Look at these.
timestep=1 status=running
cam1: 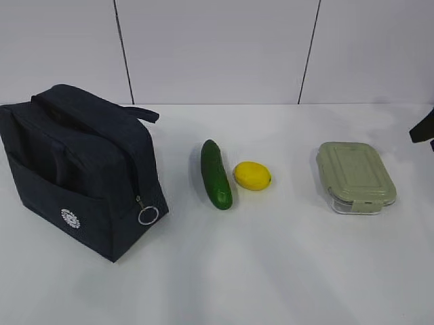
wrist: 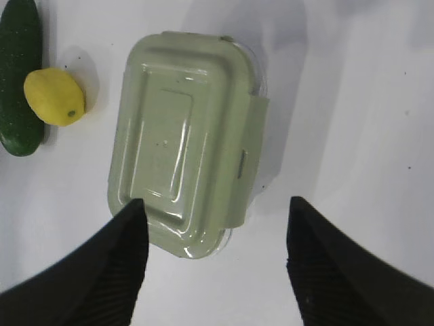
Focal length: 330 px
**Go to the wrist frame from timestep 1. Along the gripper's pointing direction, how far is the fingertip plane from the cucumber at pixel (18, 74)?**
~0.254 metres.

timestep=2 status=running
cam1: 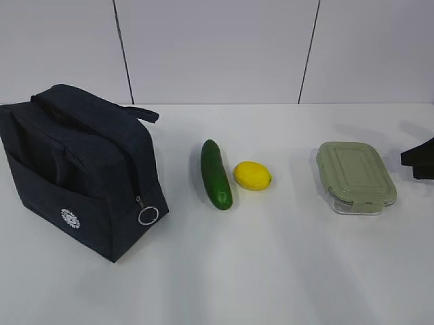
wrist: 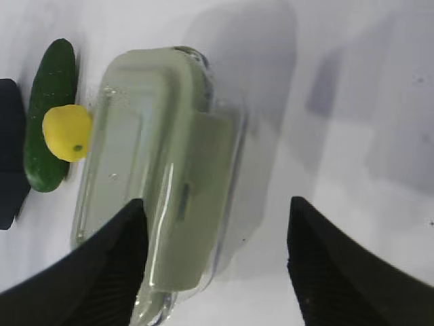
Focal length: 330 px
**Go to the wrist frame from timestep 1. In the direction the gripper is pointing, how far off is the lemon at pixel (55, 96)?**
~0.205 metres.

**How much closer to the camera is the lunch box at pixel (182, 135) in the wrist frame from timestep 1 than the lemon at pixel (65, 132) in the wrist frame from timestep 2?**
0.096 metres.

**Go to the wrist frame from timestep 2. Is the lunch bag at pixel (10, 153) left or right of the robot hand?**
Left.

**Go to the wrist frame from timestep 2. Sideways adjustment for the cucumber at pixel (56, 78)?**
0.169 metres left.

